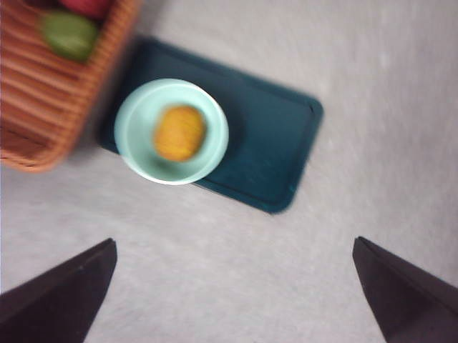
**Would pushing the yellowish fruit toward the gripper mean moving it rightward in the camera's view?**
Yes.

**If horizontal pixel positions are counted from the image's right edge, is the yellowish fruit's value larger or smaller than the gripper's?**
Larger.

